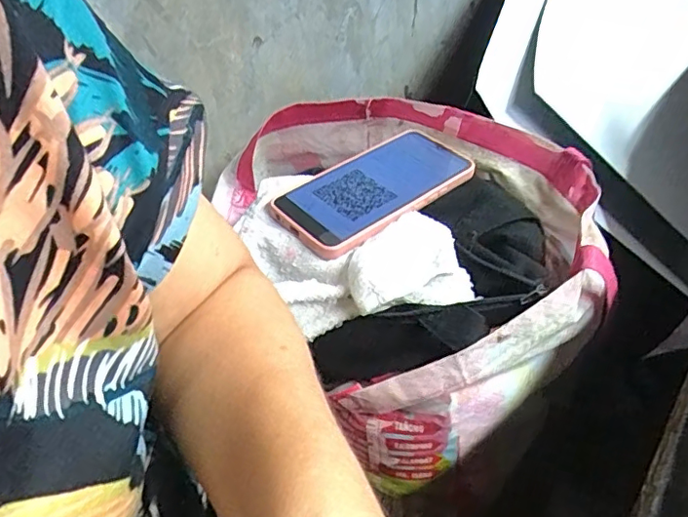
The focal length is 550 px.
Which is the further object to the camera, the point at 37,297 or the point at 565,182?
the point at 565,182

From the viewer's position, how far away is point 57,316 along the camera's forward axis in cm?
19.2

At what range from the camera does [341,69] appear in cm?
73.2

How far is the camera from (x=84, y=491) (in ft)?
0.619

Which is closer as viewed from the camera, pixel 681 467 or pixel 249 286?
pixel 681 467

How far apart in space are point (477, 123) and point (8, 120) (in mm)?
419

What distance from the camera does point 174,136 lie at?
8.78 inches

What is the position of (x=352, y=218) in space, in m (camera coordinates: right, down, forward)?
(0.006, -0.030, 0.417)

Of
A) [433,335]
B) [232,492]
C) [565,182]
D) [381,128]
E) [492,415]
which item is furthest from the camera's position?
[381,128]

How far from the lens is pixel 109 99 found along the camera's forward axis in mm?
200

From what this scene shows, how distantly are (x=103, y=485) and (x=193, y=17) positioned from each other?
0.473 metres

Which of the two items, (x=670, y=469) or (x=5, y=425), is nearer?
(x=5, y=425)

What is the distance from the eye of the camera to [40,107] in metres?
0.168

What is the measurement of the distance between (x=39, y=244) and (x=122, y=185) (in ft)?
0.120

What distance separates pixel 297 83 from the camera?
67.0 cm

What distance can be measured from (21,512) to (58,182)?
103 mm

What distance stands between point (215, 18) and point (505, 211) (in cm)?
35.6

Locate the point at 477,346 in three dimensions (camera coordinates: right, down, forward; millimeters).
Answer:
(84, 55, 347)

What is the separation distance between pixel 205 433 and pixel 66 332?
0.230 ft

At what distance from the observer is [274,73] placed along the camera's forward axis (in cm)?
64.2

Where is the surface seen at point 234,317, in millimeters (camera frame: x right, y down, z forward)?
(-53, 28, 265)

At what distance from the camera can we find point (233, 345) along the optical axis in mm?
249

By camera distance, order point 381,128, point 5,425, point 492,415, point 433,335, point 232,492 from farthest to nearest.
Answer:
point 381,128, point 492,415, point 433,335, point 232,492, point 5,425
